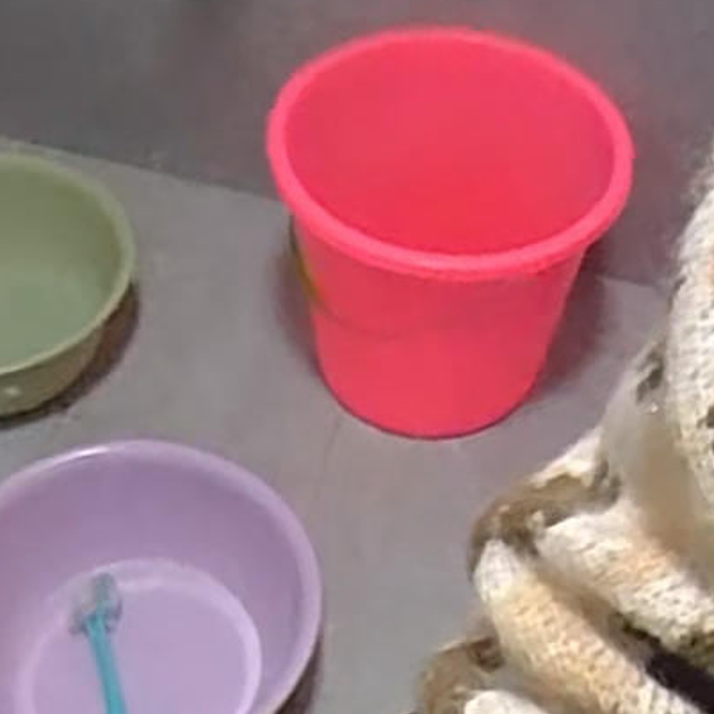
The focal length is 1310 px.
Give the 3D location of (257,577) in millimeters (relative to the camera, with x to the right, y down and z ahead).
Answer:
(-93, 205, 1210)

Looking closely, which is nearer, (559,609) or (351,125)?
(559,609)

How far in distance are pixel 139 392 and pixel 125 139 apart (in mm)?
373

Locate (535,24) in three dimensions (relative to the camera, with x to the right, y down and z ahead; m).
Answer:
(0.184, -0.341, 1.389)

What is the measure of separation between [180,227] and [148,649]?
579 millimetres

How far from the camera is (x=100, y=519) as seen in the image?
1.29 meters

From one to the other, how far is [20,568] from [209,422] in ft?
0.98

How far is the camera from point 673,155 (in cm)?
146.9

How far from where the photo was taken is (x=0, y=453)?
142.0 cm

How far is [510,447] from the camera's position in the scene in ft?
4.68

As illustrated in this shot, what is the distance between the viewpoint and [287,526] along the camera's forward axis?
118.9 cm

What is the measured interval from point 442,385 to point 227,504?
260 millimetres

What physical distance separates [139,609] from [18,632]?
0.12 metres

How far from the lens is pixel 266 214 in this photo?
66.82 inches

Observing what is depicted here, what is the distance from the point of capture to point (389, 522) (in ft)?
4.41

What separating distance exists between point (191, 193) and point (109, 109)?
14.1 cm

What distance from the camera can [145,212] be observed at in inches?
65.79

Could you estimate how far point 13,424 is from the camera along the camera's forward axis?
1.45 m

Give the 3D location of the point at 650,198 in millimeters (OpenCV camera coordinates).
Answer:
(330, -176, 1491)
